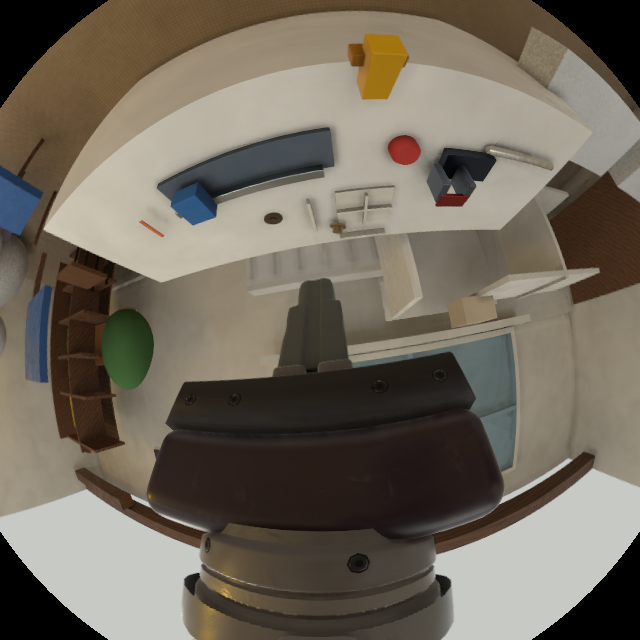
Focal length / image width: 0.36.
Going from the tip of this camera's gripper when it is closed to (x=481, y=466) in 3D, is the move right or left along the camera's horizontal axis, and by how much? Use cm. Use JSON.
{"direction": "right", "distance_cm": 3.5}

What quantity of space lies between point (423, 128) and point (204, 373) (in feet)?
7.26

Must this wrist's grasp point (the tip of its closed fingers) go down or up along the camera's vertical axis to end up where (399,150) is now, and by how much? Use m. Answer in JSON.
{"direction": "up", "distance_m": 0.282}

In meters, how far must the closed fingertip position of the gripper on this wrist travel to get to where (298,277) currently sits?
1.36

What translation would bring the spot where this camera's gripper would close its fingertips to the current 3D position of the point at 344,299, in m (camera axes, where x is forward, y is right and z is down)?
(1.697, 0.198, -0.150)

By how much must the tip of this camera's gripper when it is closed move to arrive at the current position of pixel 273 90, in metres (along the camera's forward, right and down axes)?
(0.051, -0.064, -0.305)

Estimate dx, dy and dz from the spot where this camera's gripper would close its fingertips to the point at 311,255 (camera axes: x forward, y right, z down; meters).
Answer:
(1.345, -0.056, -0.415)

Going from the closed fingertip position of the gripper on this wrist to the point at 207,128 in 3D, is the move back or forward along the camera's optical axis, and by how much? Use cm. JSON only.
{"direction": "forward", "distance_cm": 9.0}

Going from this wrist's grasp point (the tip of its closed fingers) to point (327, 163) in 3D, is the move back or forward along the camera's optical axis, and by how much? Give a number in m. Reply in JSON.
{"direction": "forward", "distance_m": 0.207}

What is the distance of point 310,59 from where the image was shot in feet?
0.57

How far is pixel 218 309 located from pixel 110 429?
181.0 cm

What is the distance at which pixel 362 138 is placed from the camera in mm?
314

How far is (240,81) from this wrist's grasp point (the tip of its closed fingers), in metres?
0.33

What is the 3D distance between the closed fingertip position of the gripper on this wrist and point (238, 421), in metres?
0.11

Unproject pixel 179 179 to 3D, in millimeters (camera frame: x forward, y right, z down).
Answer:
(319, -262, -262)

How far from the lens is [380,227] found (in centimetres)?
64.3

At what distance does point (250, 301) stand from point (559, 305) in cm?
314.4

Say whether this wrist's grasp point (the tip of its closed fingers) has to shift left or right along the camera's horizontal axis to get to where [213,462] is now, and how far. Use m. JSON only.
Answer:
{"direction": "left", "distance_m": 0.027}

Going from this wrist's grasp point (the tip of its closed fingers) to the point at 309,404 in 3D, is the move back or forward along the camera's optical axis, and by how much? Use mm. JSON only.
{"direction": "back", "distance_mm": 93}

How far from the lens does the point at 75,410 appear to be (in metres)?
1.06
